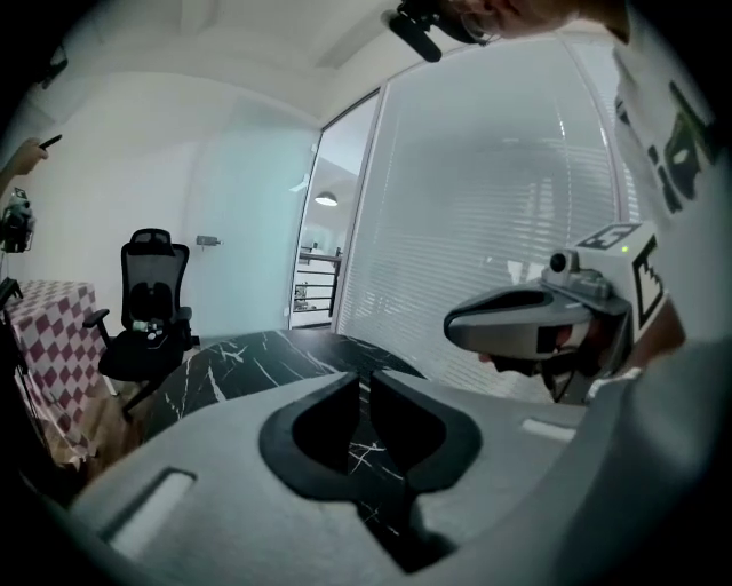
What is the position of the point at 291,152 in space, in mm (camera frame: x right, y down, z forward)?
(-733, -1348, 1356)

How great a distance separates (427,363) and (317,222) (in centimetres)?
232.6

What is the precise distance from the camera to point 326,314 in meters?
2.495

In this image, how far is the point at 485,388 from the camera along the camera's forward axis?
458mm

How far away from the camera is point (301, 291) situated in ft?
7.195

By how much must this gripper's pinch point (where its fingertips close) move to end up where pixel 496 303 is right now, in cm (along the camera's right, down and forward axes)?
(10.4, -4.1, 1.7)

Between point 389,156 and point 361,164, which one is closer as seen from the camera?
point 389,156

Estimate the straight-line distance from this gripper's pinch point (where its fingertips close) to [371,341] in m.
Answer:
0.775

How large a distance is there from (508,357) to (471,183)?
2.202 feet

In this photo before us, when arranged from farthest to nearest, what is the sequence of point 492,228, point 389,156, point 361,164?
point 361,164
point 389,156
point 492,228

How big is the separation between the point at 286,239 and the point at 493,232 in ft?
5.526

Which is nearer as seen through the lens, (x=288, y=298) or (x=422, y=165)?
(x=422, y=165)

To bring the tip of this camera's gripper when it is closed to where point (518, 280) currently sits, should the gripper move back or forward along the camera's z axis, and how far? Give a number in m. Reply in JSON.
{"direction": "forward", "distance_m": 0.311}

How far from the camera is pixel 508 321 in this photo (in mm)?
91

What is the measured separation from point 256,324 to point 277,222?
1.054 metres

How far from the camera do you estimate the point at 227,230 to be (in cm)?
121.2

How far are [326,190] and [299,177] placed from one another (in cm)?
71.7

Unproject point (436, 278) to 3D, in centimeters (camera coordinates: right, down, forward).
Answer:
(26.7, -4.1, 62.2)

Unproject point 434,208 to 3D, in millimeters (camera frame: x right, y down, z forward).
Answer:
(273, -323, 626)

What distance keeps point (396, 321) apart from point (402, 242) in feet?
1.148

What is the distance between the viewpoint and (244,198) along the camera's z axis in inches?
48.32

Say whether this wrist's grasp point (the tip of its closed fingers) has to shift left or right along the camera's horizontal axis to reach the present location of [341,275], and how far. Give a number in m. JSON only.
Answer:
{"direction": "left", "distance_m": 0.152}

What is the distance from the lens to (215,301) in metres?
1.277

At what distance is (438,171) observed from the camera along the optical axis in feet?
1.969

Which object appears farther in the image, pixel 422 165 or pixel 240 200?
pixel 240 200

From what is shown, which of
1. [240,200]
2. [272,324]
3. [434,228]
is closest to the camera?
[434,228]

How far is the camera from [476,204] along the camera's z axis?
1.670 ft
